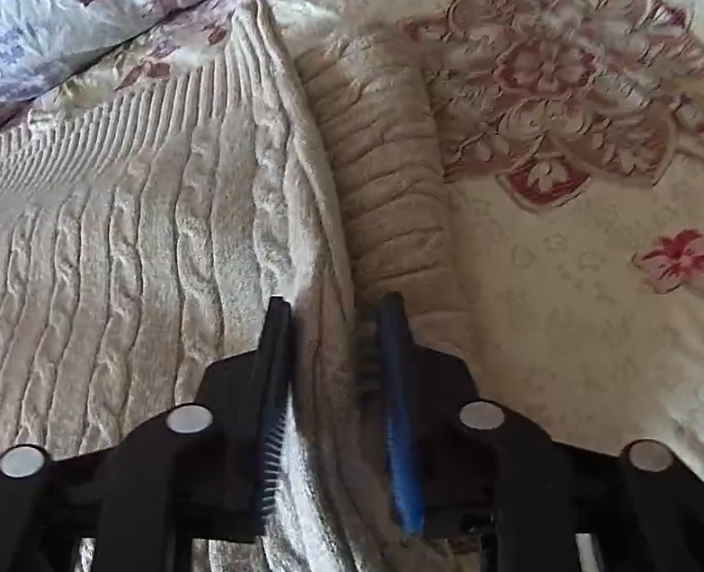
| the point at (189, 424) range from camera (centimetres) | 8.0 |
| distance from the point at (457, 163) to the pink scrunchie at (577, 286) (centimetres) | Pink scrunchie not visible. |
| the point at (155, 504) camera distance (centimetres) | 6.5 |
